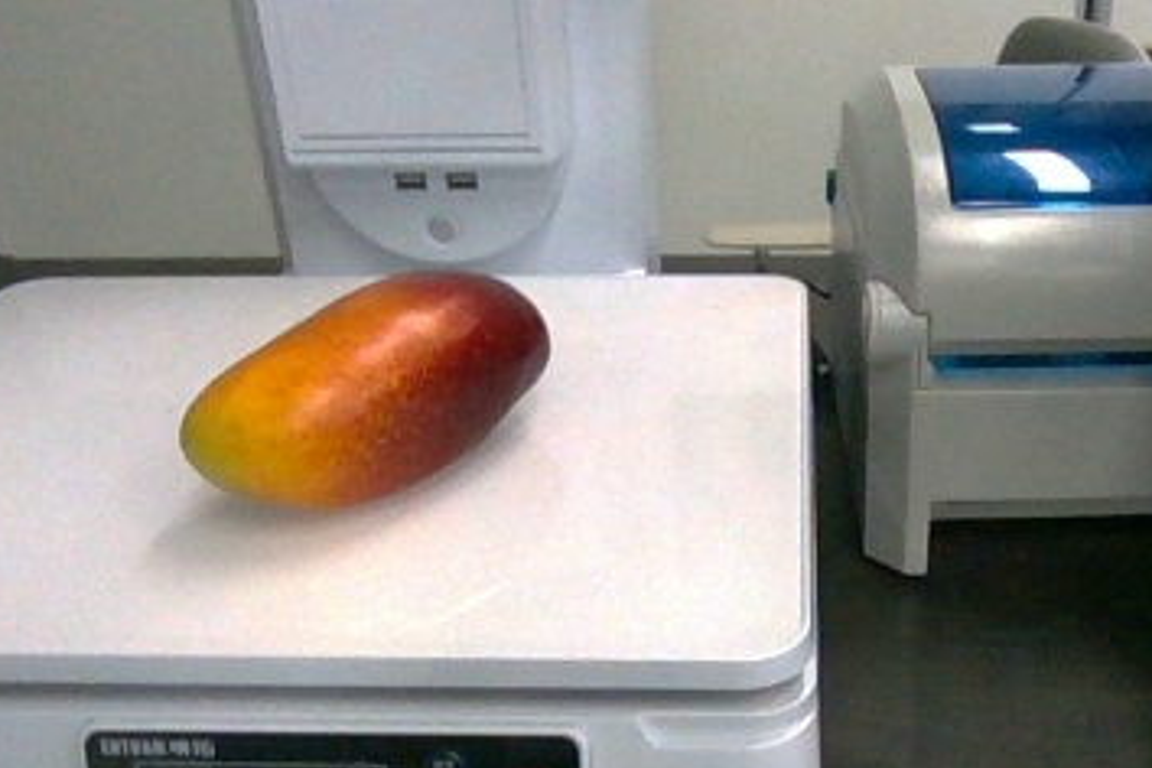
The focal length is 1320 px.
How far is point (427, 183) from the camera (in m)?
0.622
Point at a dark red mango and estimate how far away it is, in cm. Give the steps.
Location: (372, 385)
Edges: (221, 489), (525, 300)
Span in the image = sqrt((525 - 221)^2 + (489 - 300)^2) = 358 px
True span ≈ 11.1 cm
Distance = focal length * true span / span in the image = 1320 * 11.1 / 358 = 40.9 cm
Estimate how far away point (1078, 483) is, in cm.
50.6
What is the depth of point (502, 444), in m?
0.440
